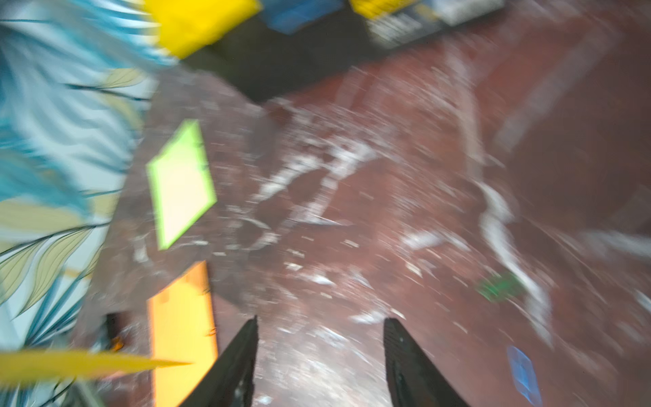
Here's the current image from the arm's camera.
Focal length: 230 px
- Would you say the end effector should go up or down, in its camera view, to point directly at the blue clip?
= down
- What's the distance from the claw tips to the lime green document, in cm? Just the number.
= 43
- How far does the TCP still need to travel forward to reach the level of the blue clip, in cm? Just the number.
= 3
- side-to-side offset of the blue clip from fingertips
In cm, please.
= right: 14
